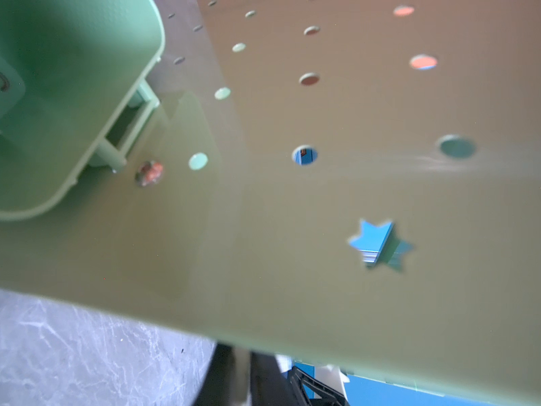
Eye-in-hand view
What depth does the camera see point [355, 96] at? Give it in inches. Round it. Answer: 3 inches
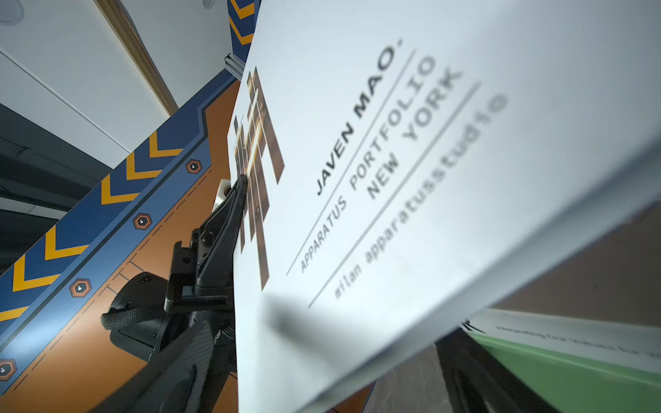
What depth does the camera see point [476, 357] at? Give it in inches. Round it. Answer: 3 inches
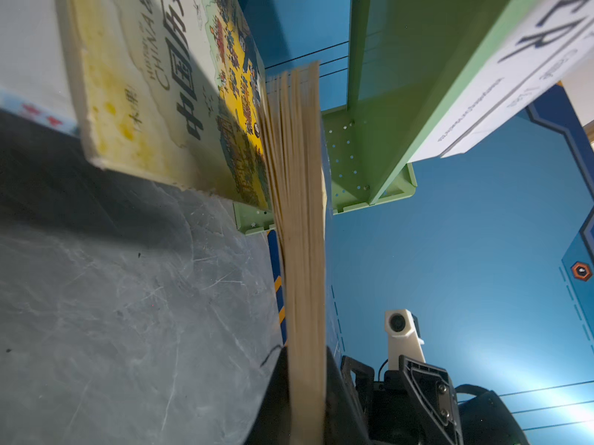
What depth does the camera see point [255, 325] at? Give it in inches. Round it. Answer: 20 inches
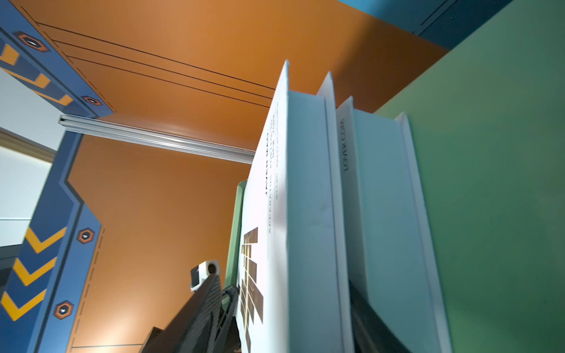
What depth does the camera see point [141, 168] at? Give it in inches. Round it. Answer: 28 inches
